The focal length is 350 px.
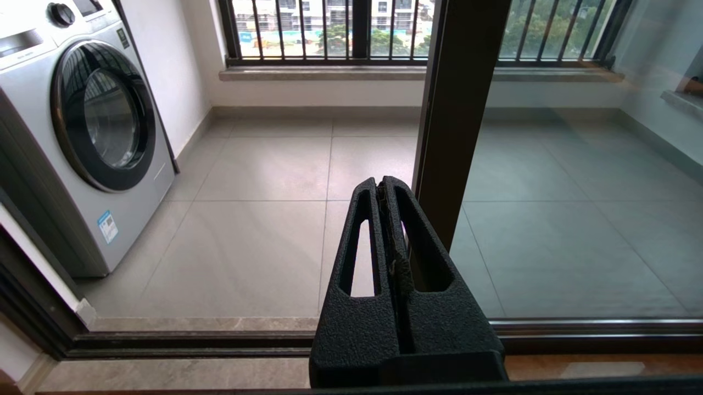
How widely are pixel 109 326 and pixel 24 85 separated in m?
0.740

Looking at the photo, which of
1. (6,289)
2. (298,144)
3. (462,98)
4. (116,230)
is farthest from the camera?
(298,144)

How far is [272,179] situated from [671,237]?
170.1 cm

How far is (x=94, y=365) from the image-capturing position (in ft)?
3.240

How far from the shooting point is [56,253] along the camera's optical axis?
1170 mm

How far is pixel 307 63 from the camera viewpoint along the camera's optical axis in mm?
2010

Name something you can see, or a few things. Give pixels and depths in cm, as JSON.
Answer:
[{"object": "floor track", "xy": [219, 343], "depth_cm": 106.5}]

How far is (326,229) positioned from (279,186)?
0.348 m

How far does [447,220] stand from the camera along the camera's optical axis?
0.657m

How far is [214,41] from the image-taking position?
1814 millimetres

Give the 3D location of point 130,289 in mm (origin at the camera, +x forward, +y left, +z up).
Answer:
(1242, 792, -321)

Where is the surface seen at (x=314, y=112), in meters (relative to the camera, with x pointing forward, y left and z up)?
(2.056, 0.231, 0.506)

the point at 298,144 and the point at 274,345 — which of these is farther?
the point at 298,144

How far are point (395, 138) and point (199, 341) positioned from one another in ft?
4.218

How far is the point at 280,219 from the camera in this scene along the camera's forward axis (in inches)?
57.80

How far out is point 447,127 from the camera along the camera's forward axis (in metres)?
0.539

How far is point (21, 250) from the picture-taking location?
0.889m

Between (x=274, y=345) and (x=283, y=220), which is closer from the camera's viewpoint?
(x=274, y=345)
